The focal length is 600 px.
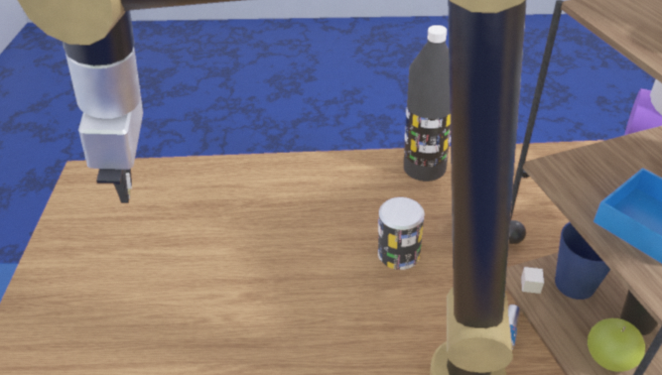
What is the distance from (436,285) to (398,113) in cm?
177.4

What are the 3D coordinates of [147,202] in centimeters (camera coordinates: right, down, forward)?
(-36.4, 3.0, 118.3)

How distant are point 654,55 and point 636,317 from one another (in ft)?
1.52

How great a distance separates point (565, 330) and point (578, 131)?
6.032ft

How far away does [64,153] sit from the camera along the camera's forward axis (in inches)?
101.95

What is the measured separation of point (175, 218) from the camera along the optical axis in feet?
3.77

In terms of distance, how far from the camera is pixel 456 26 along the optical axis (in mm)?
484

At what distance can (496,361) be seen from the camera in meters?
0.76

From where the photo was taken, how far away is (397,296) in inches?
39.31

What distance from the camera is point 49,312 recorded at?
1.00 metres

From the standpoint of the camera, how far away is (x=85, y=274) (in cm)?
105.6

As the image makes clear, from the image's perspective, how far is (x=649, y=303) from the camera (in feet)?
2.21

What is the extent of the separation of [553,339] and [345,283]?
0.34m

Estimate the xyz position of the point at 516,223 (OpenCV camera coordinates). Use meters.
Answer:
(0.324, 0.063, 1.049)
